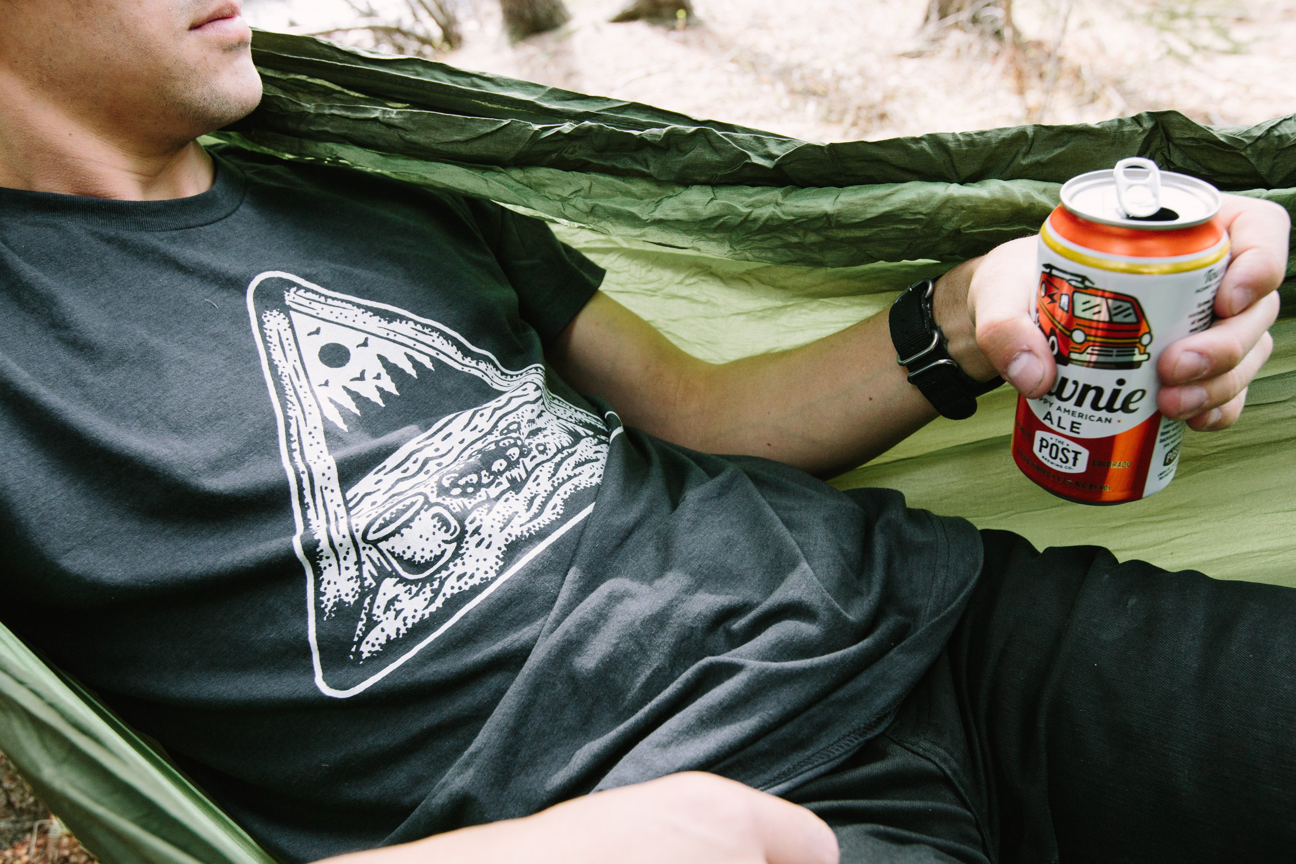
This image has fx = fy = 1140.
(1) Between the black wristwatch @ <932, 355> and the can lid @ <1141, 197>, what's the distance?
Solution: ~4.8 inches
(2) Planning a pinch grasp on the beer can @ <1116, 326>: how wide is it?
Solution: ~2.4 inches
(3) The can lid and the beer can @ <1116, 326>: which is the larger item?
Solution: the beer can
